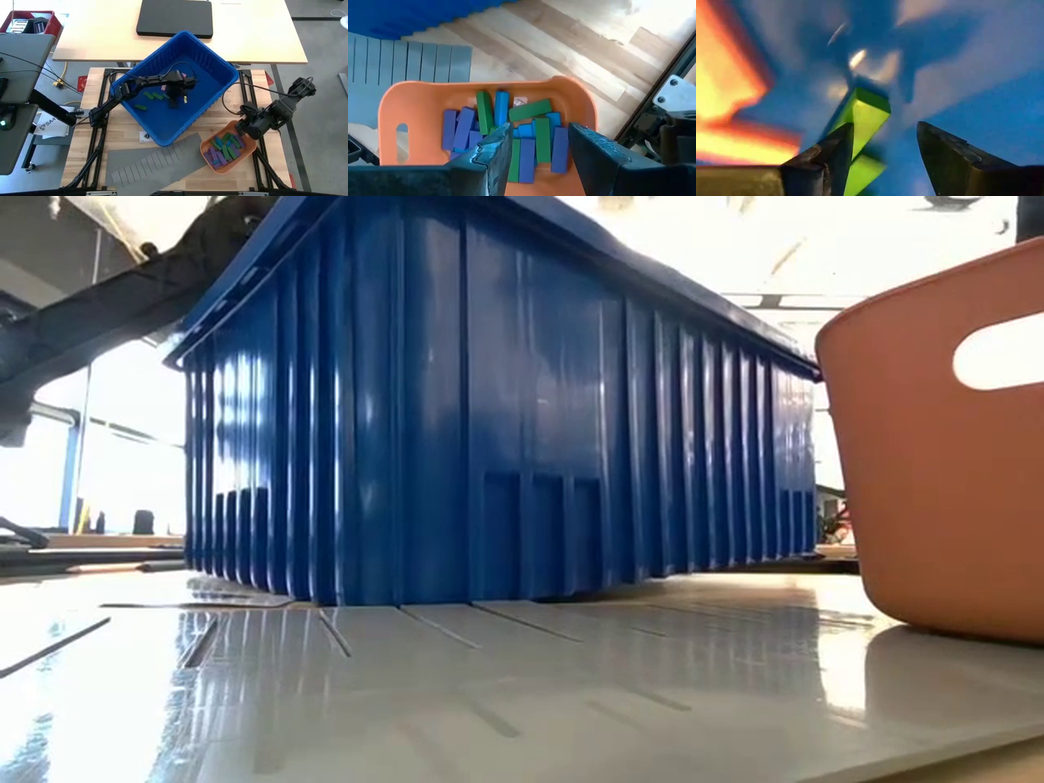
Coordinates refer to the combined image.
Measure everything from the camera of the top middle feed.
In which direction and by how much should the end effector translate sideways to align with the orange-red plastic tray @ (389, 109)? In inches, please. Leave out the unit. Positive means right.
-8.0
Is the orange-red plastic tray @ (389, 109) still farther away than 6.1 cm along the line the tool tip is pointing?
yep
